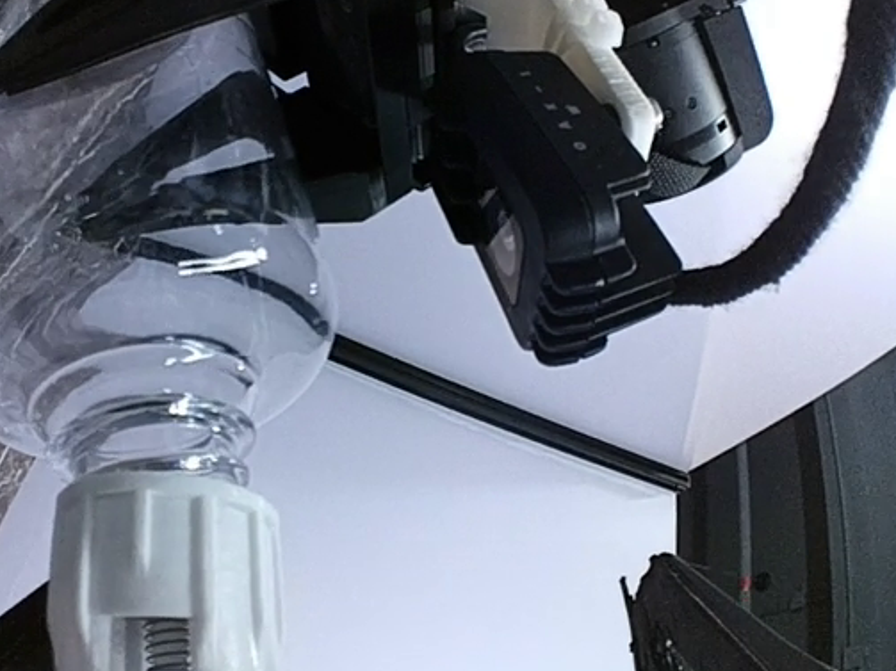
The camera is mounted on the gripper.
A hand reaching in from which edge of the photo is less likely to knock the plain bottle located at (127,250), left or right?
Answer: Right
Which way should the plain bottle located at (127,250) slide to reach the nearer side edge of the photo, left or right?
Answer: Left
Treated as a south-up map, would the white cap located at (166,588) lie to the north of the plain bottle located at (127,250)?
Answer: Yes
